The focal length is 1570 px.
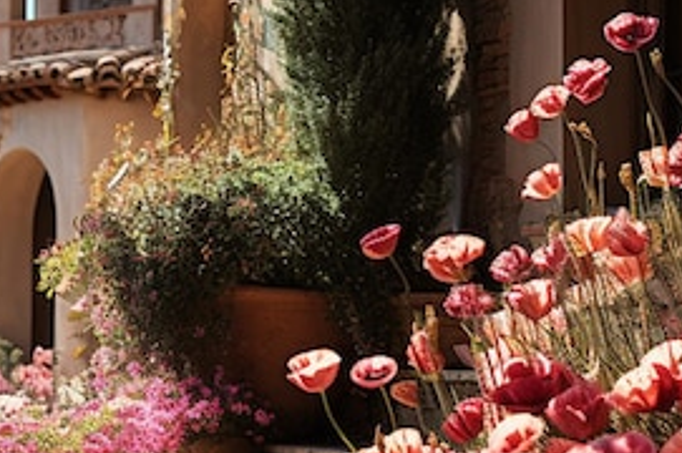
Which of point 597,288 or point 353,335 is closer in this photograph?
point 597,288

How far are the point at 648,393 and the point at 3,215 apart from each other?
1857 cm

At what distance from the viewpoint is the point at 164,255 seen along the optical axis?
298 inches

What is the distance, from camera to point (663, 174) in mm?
3511

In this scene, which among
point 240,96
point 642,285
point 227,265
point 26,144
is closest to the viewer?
point 642,285

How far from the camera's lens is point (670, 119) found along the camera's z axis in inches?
287

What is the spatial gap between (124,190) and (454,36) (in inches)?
75.4

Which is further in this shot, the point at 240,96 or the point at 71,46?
the point at 71,46

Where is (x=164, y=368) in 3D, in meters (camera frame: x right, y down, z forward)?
(-0.87, 0.70, 7.75)

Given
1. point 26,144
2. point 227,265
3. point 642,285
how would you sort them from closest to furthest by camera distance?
1. point 642,285
2. point 227,265
3. point 26,144

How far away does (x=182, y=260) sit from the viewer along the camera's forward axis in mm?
7549

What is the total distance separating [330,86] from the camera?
8.00 meters

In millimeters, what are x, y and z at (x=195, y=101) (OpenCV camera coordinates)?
(-1155, -981, 12584)

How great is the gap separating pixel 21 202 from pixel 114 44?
2513mm

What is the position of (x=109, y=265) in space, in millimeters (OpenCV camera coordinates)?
(-1151, 195, 7851)

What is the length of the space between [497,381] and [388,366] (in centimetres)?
66

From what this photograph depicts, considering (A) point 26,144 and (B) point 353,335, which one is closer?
(B) point 353,335

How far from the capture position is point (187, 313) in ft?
24.9

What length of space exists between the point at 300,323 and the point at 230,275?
17.7 inches

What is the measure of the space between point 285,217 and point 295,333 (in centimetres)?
58

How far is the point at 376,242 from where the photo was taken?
3.89m

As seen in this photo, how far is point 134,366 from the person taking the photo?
26.8 feet

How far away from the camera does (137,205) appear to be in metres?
7.96
